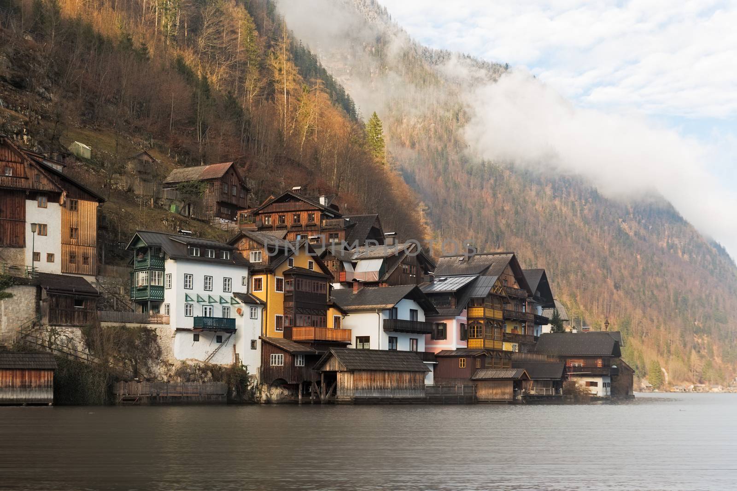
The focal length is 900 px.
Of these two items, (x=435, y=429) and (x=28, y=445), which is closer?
(x=28, y=445)

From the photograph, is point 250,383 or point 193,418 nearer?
point 193,418

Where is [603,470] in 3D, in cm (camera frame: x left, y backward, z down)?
(-868, -3316, 830)

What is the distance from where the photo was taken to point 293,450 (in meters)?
37.4

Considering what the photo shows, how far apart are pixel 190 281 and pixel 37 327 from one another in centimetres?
1387

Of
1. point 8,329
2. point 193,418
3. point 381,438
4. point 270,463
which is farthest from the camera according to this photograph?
point 8,329

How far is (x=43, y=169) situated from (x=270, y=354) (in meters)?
24.8

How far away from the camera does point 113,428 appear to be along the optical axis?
44.3 metres

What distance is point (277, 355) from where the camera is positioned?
77562mm

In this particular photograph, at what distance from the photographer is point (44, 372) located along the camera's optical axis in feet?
198

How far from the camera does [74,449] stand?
35.4m

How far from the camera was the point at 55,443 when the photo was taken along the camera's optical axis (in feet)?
122

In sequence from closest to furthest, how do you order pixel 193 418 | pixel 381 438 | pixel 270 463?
pixel 270 463, pixel 381 438, pixel 193 418

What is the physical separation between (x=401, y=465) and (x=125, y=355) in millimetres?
40353

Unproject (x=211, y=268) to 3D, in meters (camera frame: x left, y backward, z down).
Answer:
(13.50, -77.31, 2.02)

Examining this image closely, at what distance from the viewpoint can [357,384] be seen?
74188 mm

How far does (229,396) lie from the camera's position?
7319 centimetres

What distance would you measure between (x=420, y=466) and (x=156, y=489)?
1061 cm

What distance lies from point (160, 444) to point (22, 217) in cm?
4281

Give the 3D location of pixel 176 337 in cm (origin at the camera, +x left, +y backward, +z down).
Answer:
(1551, -7262, 749)

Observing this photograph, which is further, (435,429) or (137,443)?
(435,429)

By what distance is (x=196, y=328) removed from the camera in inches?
2891

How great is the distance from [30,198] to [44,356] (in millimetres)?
19526
